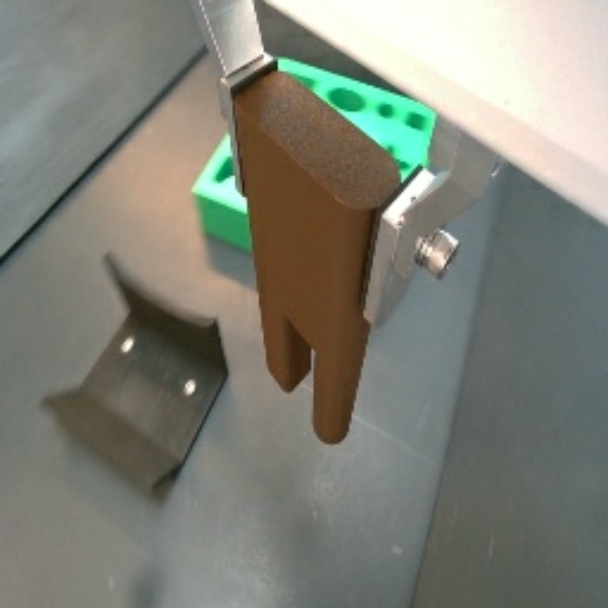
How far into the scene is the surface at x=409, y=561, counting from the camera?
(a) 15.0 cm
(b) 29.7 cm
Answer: b
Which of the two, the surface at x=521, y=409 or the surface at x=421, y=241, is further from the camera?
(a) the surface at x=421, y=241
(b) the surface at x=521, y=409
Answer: b
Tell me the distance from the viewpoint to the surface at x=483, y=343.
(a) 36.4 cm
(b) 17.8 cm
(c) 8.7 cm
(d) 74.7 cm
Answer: a
